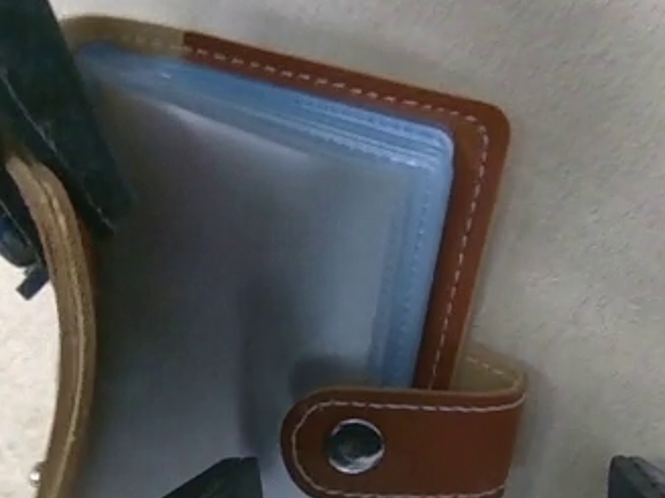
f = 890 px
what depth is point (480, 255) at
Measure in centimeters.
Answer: Roughly 14.7 centimeters
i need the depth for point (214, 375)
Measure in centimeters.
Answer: Roughly 14.8 centimeters
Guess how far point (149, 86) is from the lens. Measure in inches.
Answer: Roughly 5.5 inches
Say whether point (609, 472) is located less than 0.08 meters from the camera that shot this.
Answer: No
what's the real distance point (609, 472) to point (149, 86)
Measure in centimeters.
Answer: Roughly 9.8 centimeters
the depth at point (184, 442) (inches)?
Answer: Roughly 6.0 inches
